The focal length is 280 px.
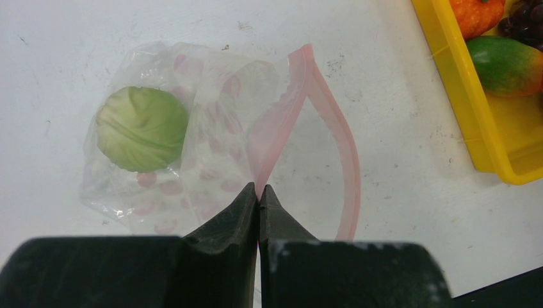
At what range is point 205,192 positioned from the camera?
35.5 cm

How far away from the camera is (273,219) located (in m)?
0.09

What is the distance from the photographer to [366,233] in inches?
14.72

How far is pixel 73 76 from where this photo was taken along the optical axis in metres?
0.37

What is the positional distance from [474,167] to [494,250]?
0.12 meters

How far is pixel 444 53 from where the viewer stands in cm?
36.0

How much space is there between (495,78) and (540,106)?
0.11 meters

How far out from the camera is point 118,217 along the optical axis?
1.193 feet

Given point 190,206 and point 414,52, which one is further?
point 414,52

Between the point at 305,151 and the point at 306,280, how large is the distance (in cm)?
35.0

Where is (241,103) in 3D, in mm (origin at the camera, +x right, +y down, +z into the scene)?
(-37, -71, 368)

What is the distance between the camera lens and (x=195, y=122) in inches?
13.34

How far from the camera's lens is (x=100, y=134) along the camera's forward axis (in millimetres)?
284

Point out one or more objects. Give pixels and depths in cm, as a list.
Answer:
- pink zipper [349, 160]: 37.8 cm
- zip-top bag [192, 154]: 34.0 cm
- green cabbage [142, 128]: 28.5 cm

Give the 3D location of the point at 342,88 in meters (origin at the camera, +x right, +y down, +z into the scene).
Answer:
(0.101, -0.095, 0.383)

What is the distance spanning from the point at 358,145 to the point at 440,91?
141mm
